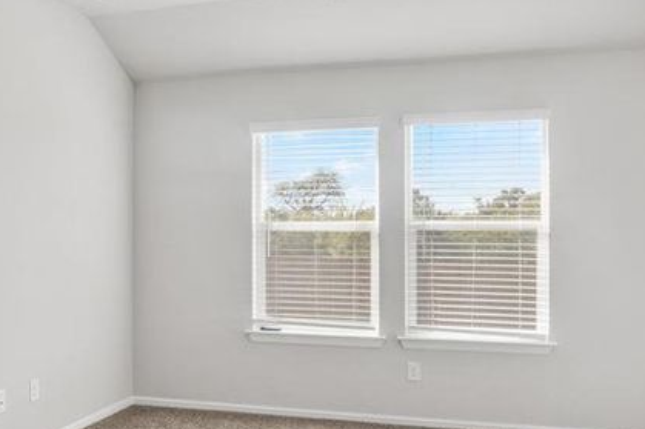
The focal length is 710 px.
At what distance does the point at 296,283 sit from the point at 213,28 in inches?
71.0

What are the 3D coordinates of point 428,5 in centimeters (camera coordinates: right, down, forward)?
(59, -119, 422)

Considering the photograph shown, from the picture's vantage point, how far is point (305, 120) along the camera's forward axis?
4914 millimetres

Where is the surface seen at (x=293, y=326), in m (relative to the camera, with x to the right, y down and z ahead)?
(-0.22, 0.80, 4.94)

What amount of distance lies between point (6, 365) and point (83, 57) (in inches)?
78.3

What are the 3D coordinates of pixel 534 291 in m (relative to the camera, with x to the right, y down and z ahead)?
(1.32, 0.50, 4.65)

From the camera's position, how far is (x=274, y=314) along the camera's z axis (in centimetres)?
496

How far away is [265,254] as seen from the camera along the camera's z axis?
4981mm

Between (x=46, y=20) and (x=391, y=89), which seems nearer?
(x=46, y=20)

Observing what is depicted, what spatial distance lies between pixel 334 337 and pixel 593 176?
1.91 meters

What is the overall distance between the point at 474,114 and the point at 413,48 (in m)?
0.58

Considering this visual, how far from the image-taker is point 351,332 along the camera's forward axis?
4.83 metres

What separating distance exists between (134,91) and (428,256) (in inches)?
94.7

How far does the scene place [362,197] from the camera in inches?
192

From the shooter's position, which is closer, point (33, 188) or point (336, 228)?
point (33, 188)

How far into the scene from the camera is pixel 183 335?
16.4 ft

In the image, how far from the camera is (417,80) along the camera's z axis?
4801 mm

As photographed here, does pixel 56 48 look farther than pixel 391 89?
No

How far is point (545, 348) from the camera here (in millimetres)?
4560

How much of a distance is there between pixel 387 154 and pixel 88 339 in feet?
7.60

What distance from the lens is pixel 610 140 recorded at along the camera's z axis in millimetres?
4550
